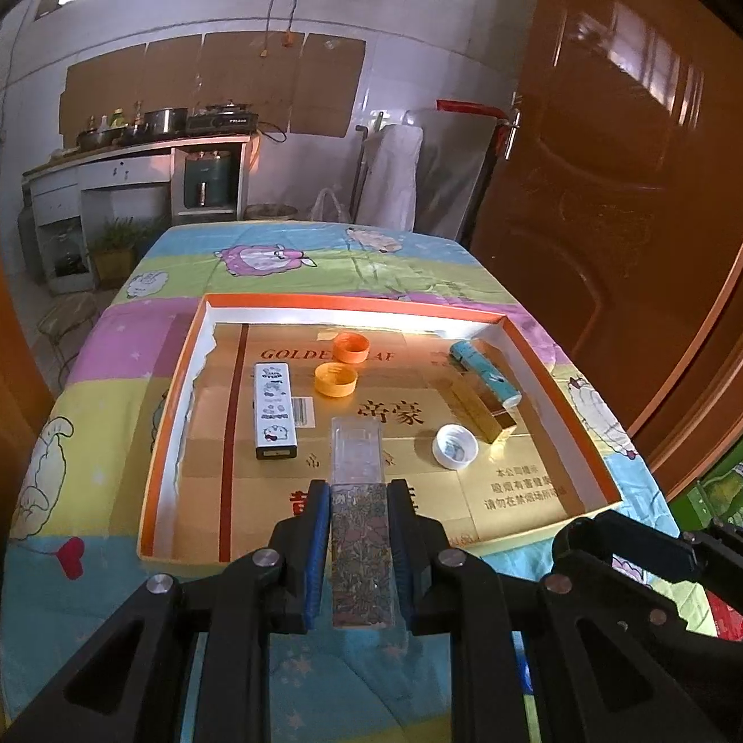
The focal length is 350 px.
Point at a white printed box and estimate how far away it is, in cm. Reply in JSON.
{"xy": [276, 412], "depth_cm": 21.7}
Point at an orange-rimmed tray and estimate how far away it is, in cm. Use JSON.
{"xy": [180, 400], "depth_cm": 21.1}
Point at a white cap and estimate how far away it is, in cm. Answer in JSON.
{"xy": [456, 446], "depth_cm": 23.3}
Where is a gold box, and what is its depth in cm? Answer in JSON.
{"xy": [479, 407], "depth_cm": 25.6}
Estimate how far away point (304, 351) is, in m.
0.291
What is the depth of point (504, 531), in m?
0.201
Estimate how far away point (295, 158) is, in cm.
160.2
